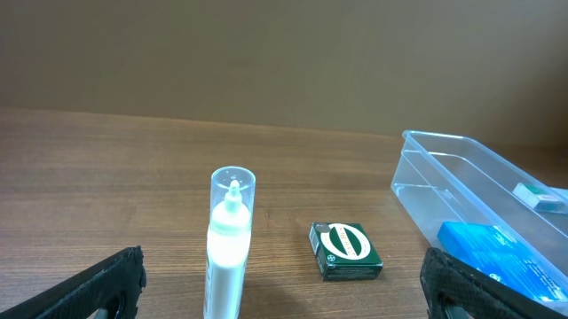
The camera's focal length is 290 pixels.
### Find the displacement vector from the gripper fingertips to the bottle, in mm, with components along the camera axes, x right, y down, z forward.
-43, 64, 105

